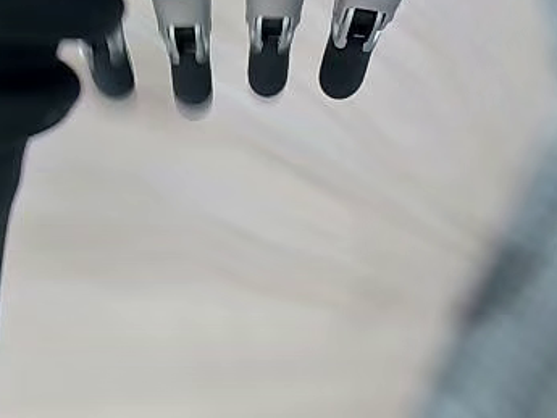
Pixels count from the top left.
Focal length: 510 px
What's the camera's distance to point [527, 288]?
Answer: It's about 67.0 cm away.
Estimate the camera's range to point [133, 362].
Answer: Its depth is about 38.5 cm.
Give me the depth of point [39, 121].
Answer: Depth: 6.4 cm.
Where along the depth axis is point [394, 41], counting from the camera?
Answer: Maybe 46.5 cm.
In this picture, how far from the camera is point [380, 175]?
Answer: The camera is 51.9 cm from point [380, 175].
Point [378, 228] nearer to the lens than point [255, 147]? (yes/no)
Answer: no
In the actual world, point [527, 288] is how far from point [255, 147]?
Answer: Roughly 42.3 cm.
Length of the straight line joining point [378, 228] and point [394, 41]?
Answer: About 18.0 cm apart.
